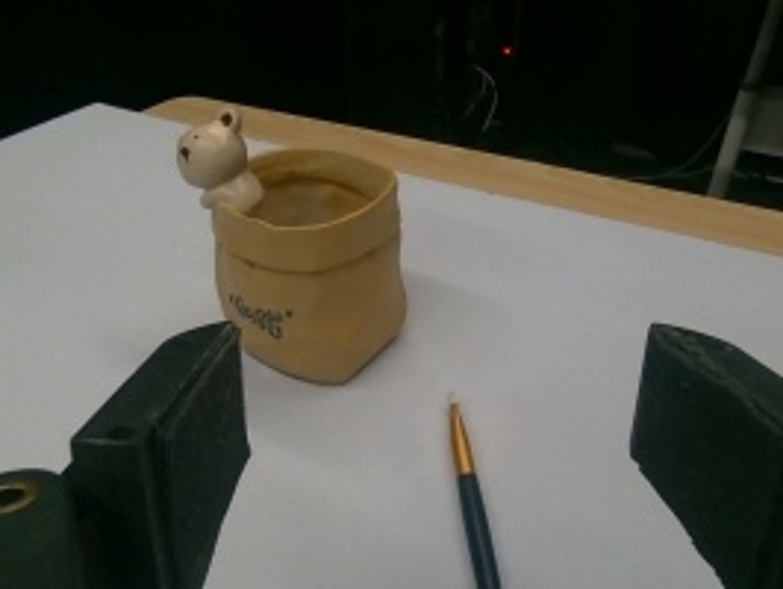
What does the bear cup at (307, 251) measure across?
7.6 cm
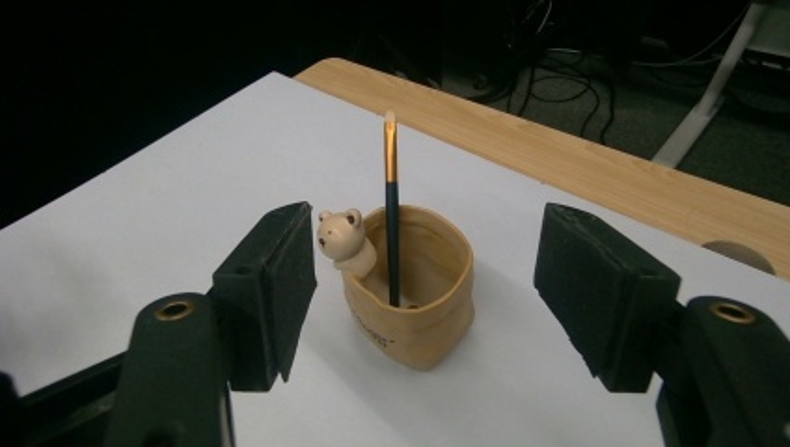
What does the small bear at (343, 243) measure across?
2.4 cm
